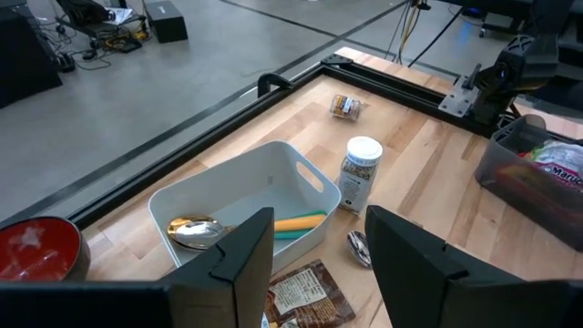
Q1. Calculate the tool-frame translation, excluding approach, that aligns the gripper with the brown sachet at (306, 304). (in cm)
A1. right by 0.3 cm, down by 20.1 cm

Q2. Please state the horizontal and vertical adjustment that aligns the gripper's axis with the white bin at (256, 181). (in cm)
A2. left by 6.7 cm, down by 11.4 cm

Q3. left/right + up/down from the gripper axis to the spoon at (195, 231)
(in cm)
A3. left by 13.1 cm, down by 14.2 cm

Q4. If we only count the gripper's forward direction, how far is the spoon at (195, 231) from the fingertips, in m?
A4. approximately 0.213 m

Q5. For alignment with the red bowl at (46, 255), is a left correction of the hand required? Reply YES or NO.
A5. YES

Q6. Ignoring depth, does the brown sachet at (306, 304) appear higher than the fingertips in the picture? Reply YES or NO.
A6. NO

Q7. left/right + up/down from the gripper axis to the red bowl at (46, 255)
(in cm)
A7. left by 28.6 cm, down by 14.8 cm

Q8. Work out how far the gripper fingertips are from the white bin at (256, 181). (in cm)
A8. approximately 33.2 cm

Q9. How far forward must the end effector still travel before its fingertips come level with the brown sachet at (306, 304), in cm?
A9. approximately 15.9 cm

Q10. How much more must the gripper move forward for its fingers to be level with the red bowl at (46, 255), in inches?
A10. approximately 6.8 in

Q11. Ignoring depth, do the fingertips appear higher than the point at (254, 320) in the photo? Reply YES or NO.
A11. YES

